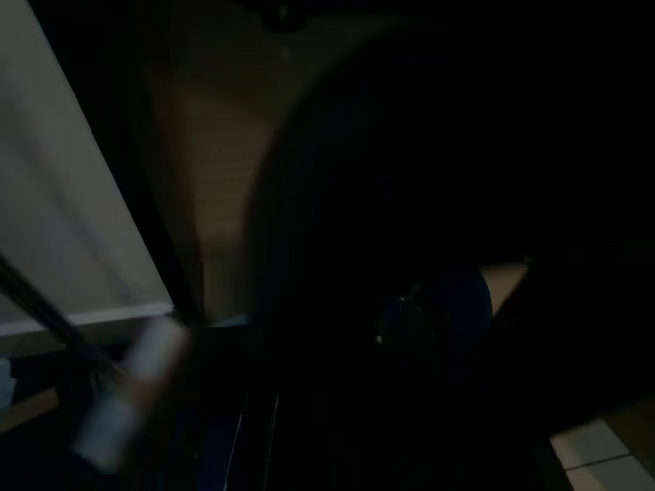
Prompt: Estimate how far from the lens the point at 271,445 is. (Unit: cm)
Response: The camera is 7.0 centimetres from the point at 271,445.

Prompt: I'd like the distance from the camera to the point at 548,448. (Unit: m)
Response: About 0.063 metres.

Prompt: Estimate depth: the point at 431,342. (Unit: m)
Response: It's about 0.086 metres away.

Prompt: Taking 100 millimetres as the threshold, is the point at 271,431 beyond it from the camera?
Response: no

